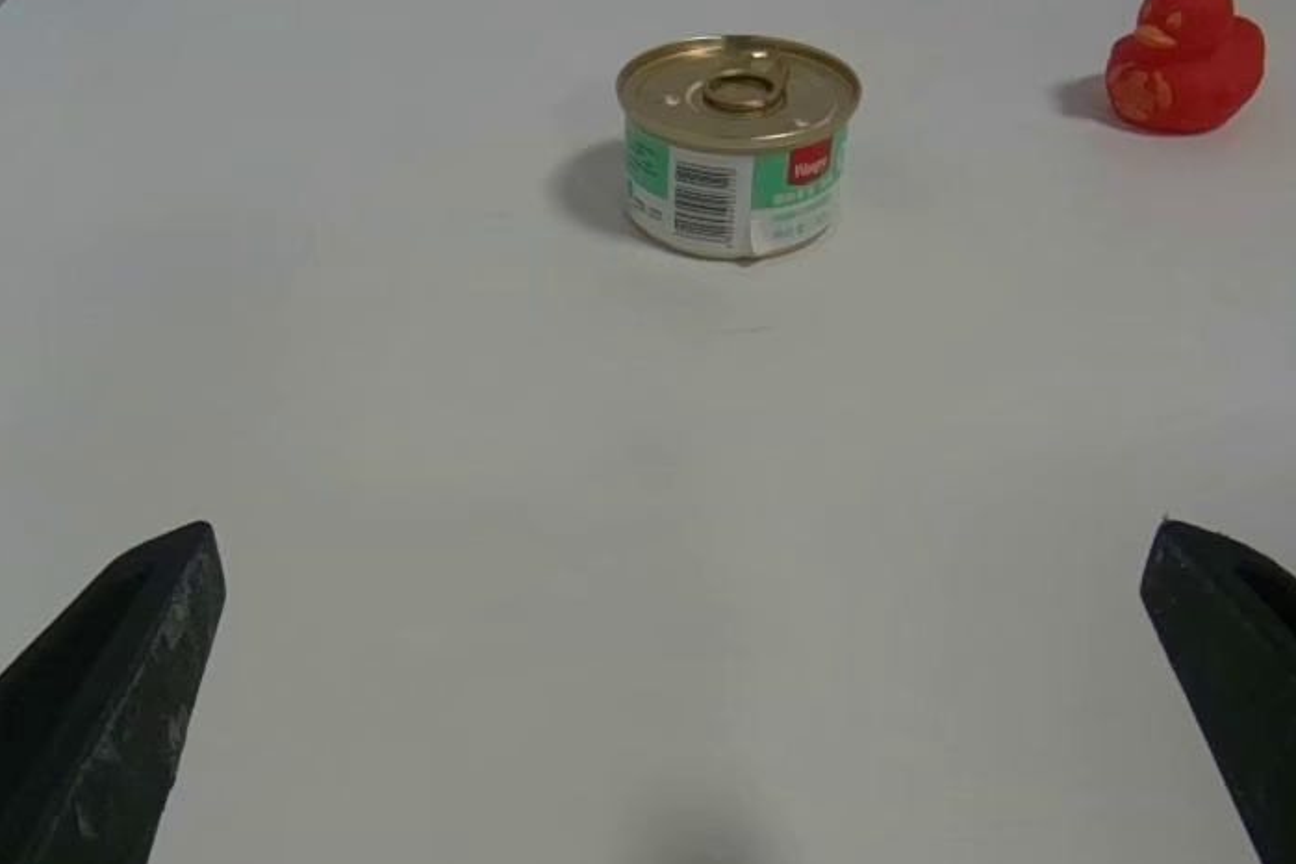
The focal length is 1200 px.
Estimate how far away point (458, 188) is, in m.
0.381
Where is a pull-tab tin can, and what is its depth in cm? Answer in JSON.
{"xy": [736, 145], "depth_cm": 31.5}
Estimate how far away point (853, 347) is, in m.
0.311
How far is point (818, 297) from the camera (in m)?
0.328
